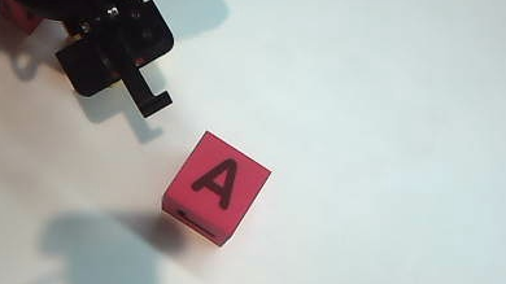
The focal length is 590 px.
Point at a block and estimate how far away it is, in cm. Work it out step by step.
Position in the image: (219, 180)
Endpoints: (190, 226), (238, 150)
Apparent span = sqrt((238 - 190)^2 + (226 - 150)^2) = 90 px
Real span ≈ 5.9 cm
Depth = focal length * real span / apparent span = 590 * 5.9 / 90 = 38.7 cm
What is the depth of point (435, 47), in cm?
47.1
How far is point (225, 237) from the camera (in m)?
0.378
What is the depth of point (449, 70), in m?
0.468
